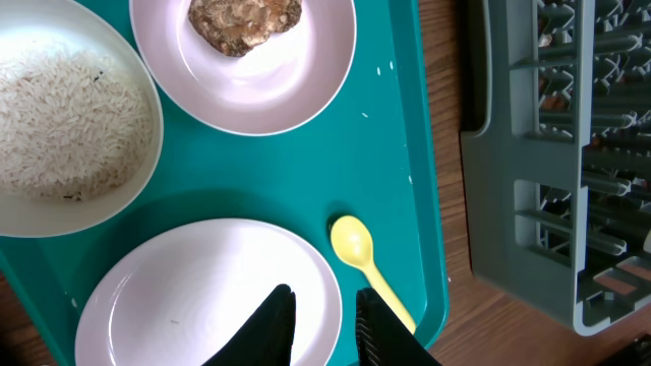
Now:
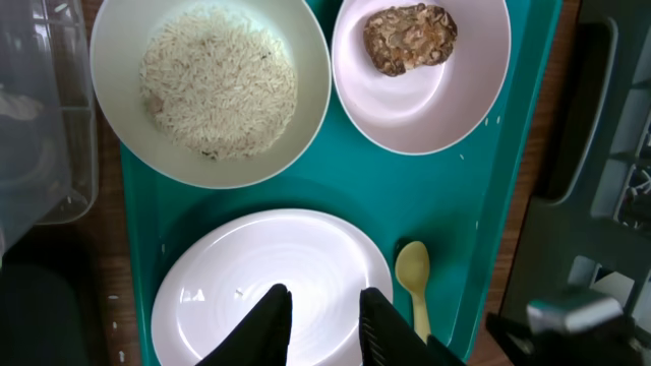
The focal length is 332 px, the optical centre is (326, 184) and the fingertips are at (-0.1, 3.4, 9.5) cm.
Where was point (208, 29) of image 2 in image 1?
[20, 68]
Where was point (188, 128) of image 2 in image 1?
[35, 177]
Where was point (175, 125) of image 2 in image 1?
[19, 178]
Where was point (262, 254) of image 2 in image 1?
[183, 277]
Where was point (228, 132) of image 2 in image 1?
[80, 169]
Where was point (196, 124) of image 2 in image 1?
[42, 170]
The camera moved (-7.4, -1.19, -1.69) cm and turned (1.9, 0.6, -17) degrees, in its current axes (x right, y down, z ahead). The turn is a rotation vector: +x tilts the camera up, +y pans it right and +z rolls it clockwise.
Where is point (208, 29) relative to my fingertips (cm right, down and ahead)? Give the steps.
In image 1: (20, 68)
Lens distortion: small
Without the rotation = (20, 68) rotated by (-1.9, -0.6, 17) degrees = (64, -5)
Parallax in x = 64 − 208 = -144 px
Pixels from centre = 64 − 326 = -262 px
Depth = (focal length × move right − pixels from centre × move ahead) ÷ parallax = (332 × (-7.4) − (-262) × (-1.69)) ÷ (-144) = (-2456.8 − 442.78) ÷ (-144) = -2899.58 ÷ (-144) = 20.1 cm
Right of the camera = (x − centre x) × depth ÷ focal length = (208 − 326) × 20.1 ÷ 332 = -7.1 cm
Down from the camera = (y − centre y) × depth ÷ focal length = (29 − 184) × 20.1 ÷ 332 = -9.4 cm
From the fingertips = (right, down, depth) − fingertips = (-7.1, -9.4, 20.1) − (-0.1, 3.4, 9.5) = (-7.0, -12.8, 10.6) cm
Is that point where the fingertips would close? no
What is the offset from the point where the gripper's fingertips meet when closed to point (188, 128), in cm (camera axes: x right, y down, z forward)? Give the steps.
In image 1: (35, 177)
Lens distortion: small
Without the rotation = (35, 177) rotated by (-1.9, -0.6, 17) degrees = (43, 102)
Parallax in x = 43 − 188 = -145 px
Pixels from centre = 43 − 326 = -283 px
Depth = (focal length × move right − pixels from centre × move ahead) ÷ parallax = (332 × (-7.4) − (-283) × (-1.69)) ÷ (-145) = (-2456.8 − 478.27) ÷ (-145) = -2935.07 ÷ (-145) = 20.2 cm
Right of the camera = (x − centre x) × depth ÷ focal length = (188 − 326) × 20.2 ÷ 332 = -8.4 cm
Down from the camera = (y − centre y) × depth ÷ focal length = (128 − 184) × 20.2 ÷ 332 = -3.4 cm
From the fingertips = (right, down, depth) − fingertips = (-8.4, -3.4, 20.2) − (-0.1, 3.4, 9.5) = (-8.3, -6.8, 10.7) cm
Is that point where the fingertips would close? no
